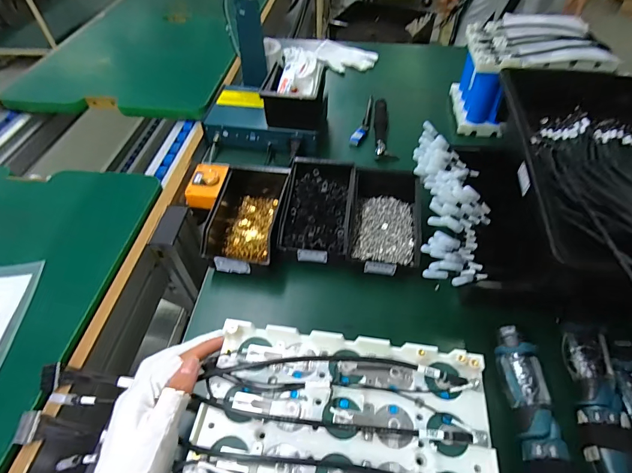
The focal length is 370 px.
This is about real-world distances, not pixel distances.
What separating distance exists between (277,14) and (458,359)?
4.835 ft

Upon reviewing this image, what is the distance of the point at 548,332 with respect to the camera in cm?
48.3

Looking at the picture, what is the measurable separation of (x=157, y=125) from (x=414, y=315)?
1.260m

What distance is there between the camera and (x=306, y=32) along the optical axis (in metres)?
2.045

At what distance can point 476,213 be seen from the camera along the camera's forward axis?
0.474m

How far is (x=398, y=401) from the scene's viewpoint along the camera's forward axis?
1.017 ft

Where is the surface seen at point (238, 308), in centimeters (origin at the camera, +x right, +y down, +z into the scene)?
(-11.4, 10.5, 53.9)

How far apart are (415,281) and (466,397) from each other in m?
0.254

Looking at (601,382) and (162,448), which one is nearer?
(162,448)

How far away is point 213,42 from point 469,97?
1.546 metres

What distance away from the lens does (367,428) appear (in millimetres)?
292

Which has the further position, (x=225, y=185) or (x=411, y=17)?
(x=411, y=17)

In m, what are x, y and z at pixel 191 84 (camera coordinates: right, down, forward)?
(-0.669, -0.818, 1.970)

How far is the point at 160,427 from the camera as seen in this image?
275mm

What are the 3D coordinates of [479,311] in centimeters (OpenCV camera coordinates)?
(23.0, 10.5, 51.3)

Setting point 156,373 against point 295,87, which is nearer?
point 156,373

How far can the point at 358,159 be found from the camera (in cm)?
72.9

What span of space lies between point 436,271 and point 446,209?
78 millimetres

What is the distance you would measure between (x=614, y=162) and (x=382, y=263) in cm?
37.5

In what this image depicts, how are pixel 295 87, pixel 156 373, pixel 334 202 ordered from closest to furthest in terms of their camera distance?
pixel 156 373, pixel 334 202, pixel 295 87

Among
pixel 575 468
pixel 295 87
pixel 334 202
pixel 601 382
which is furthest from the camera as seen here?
pixel 295 87

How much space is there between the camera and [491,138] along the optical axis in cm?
77.0

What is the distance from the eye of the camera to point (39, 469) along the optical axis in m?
0.388
